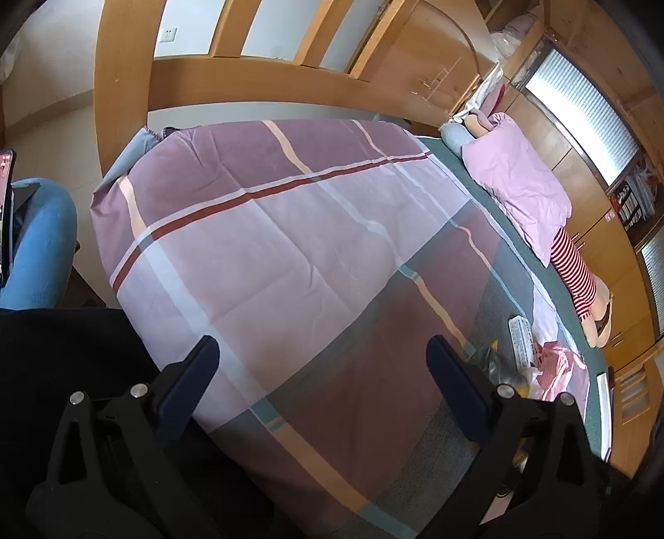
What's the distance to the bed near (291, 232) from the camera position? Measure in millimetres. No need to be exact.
230 millimeters

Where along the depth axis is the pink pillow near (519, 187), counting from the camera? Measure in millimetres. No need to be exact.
613 millimeters

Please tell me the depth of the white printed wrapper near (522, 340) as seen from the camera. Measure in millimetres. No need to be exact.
283 millimeters

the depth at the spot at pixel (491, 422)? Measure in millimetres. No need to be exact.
54 millimeters

